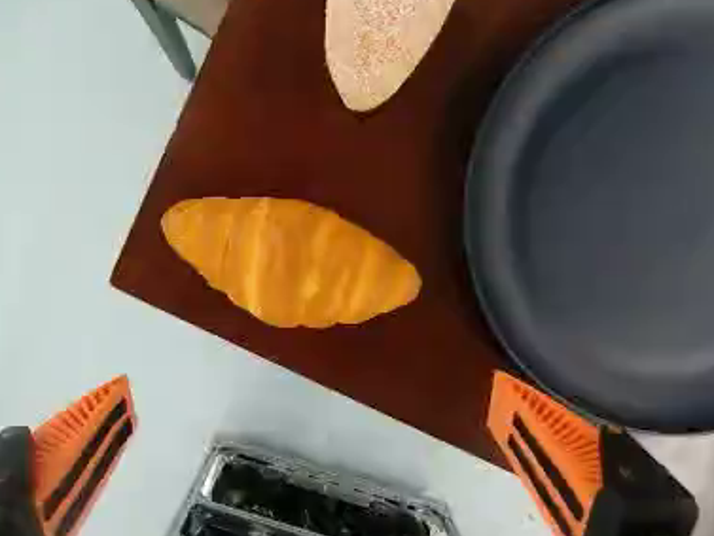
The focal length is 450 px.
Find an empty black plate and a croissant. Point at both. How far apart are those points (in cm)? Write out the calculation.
Empty black plate: pixel (682, 199), depth ~ 25.9 cm
Croissant: pixel (290, 262), depth ~ 22.4 cm
Difference in the image plane ~ 22.8 cm
Depth difference = 25.9 - 22.4 = 3.5 cm
Total distance = sqrt(difference in the image plane**2 + depth difference**2) = sqrt(22.8**2 + 3.5**2) = 23.1 cm
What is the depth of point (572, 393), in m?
0.261
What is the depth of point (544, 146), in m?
0.254
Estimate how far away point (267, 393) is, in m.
1.067
